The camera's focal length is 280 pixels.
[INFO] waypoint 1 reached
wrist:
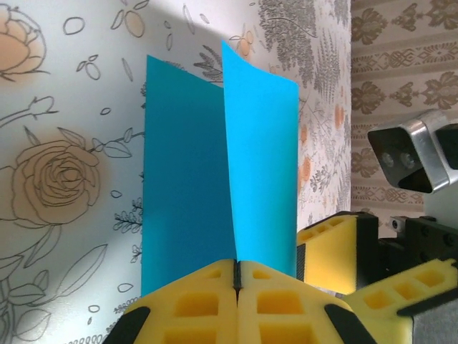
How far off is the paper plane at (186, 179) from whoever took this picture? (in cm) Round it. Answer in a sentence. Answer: The paper plane at (186, 179) lies at roughly 13 cm from the camera.
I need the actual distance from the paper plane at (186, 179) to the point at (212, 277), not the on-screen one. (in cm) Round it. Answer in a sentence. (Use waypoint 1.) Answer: The point at (212, 277) lies at a distance from the paper plane at (186, 179) of about 6 cm.
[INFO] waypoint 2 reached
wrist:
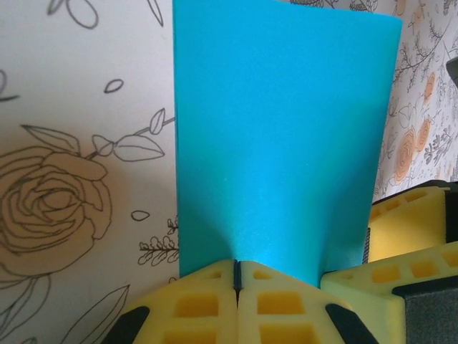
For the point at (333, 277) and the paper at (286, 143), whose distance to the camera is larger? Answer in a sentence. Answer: Between the point at (333, 277) and the paper at (286, 143), the one lying at greater depth is the point at (333, 277).
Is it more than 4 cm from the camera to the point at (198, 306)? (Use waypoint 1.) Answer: yep
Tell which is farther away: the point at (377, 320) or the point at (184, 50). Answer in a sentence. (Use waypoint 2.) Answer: When the point at (377, 320) and the point at (184, 50) are compared by camera distance, the farther is the point at (377, 320).
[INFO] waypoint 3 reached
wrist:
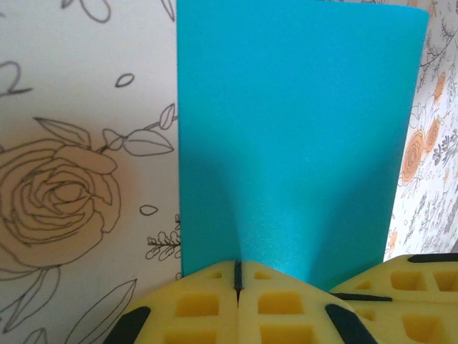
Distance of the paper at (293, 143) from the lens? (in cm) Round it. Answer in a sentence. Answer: From the look of it, the paper at (293, 143) is 9 cm from the camera.
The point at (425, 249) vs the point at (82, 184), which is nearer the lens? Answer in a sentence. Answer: In the comparison between the point at (425, 249) and the point at (82, 184), the closer to the camera is the point at (82, 184).
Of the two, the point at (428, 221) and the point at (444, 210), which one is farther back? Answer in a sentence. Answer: Checking the point at (428, 221) against the point at (444, 210), the farther from the camera turns out to be the point at (444, 210).
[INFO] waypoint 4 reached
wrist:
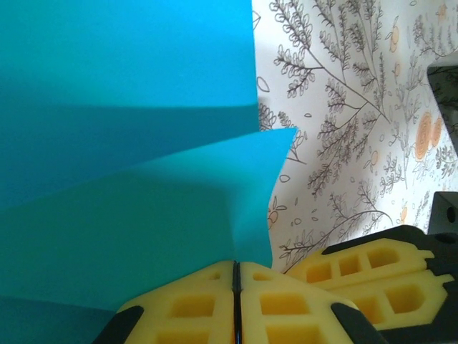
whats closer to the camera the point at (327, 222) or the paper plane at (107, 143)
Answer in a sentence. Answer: Checking the point at (327, 222) against the paper plane at (107, 143), the one with less depth is the paper plane at (107, 143).
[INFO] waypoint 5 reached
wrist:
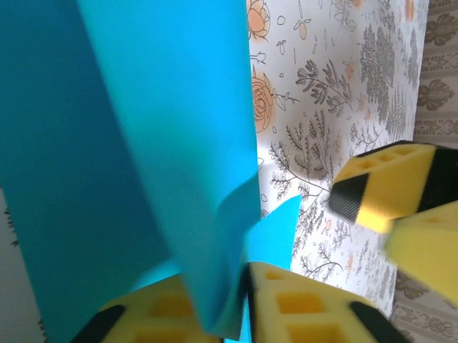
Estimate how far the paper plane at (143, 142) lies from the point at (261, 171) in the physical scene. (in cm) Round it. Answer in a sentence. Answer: The point at (261, 171) and the paper plane at (143, 142) sit about 7 cm from each other.
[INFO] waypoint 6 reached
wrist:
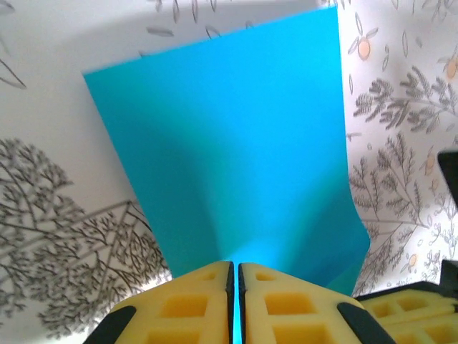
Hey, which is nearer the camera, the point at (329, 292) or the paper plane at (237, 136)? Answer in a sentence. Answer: Between the point at (329, 292) and the paper plane at (237, 136), the one more in the foreground is the point at (329, 292).
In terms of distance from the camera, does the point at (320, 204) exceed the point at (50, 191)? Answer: yep
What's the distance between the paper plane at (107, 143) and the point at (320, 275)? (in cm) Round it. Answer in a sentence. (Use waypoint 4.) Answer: The distance separating the paper plane at (107, 143) and the point at (320, 275) is roughly 10 cm.
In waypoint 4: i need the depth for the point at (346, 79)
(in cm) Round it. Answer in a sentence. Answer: The range from the camera to the point at (346, 79) is 13 cm.
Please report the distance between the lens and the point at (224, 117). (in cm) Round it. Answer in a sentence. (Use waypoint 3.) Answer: The distance between the lens and the point at (224, 117) is 7 cm.
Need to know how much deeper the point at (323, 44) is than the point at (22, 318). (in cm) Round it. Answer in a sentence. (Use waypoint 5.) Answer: The depth gap between the point at (22, 318) and the farther point at (323, 44) is 12 cm.
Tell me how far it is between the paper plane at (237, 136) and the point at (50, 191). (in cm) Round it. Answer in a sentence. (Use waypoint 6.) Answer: The 3D distance between the paper plane at (237, 136) and the point at (50, 191) comes to 6 cm.
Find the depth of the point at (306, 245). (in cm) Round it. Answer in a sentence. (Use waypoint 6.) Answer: Measured from the camera, the point at (306, 245) is 12 cm away.
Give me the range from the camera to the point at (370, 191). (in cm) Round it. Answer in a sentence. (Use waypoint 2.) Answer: Measured from the camera, the point at (370, 191) is 12 cm away.
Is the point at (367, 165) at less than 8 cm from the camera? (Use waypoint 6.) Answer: nope
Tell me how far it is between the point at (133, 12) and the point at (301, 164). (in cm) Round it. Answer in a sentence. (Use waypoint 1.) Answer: Measured in 3D, the distance from the point at (133, 12) to the point at (301, 164) is 22 cm.
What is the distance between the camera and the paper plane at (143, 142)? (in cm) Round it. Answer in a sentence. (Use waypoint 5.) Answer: The paper plane at (143, 142) is at a depth of 10 cm.
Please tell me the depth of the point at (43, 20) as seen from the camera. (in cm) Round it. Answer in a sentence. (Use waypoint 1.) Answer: The distance between the lens and the point at (43, 20) is 8 cm.
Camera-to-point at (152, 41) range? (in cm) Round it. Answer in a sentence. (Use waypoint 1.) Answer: The depth of the point at (152, 41) is 11 cm.
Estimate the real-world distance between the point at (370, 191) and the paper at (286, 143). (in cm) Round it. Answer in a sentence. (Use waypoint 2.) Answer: The point at (370, 191) and the paper at (286, 143) are 6 cm apart.
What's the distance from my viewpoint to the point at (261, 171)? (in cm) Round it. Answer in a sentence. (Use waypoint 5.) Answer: The distance from the camera to the point at (261, 171) is 14 cm.
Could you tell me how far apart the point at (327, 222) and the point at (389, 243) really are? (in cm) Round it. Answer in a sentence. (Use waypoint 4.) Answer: The straight-line distance between the point at (327, 222) and the point at (389, 243) is 4 cm.
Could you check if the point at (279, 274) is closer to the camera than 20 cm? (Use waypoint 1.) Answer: yep
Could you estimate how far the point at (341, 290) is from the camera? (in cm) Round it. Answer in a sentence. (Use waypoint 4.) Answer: The camera is separated from the point at (341, 290) by 10 cm.
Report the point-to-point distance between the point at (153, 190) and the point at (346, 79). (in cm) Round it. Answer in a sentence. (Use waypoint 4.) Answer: Measured point to point, the point at (153, 190) and the point at (346, 79) are 11 cm apart.
